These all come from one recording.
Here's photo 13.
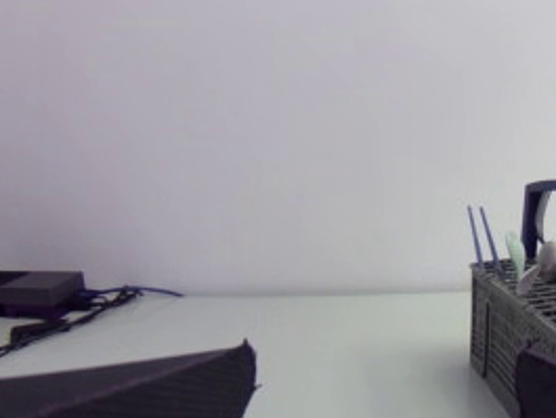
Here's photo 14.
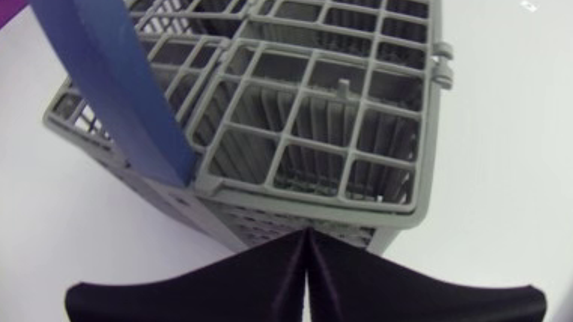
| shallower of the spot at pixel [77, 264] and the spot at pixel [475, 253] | spot at pixel [475, 253] |
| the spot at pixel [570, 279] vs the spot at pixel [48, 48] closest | spot at pixel [570, 279] |
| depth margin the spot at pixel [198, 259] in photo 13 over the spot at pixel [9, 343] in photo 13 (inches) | 8.5 |
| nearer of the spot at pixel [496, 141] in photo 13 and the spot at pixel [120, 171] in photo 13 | spot at pixel [496, 141] in photo 13 |
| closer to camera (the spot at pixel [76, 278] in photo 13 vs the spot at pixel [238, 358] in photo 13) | spot at pixel [238, 358] in photo 13 |
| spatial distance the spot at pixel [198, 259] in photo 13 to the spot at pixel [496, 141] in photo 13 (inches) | 21.8 |
